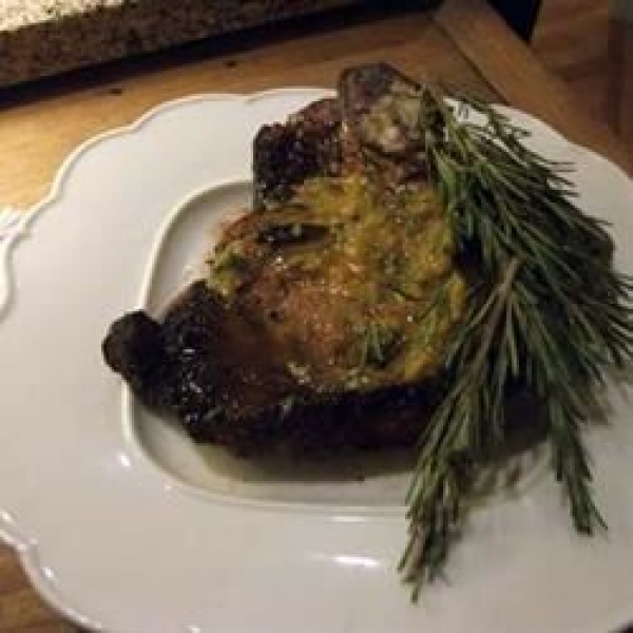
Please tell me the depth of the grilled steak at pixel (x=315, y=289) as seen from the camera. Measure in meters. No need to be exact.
0.81 m, roughly.

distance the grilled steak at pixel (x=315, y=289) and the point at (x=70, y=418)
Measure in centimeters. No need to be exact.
Just about 11 cm.

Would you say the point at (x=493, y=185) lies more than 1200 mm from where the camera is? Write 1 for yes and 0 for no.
0

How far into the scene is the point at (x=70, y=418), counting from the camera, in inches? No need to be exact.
It's about 32 in away.

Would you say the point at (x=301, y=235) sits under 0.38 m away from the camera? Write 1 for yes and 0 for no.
0

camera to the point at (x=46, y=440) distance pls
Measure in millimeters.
796 mm.

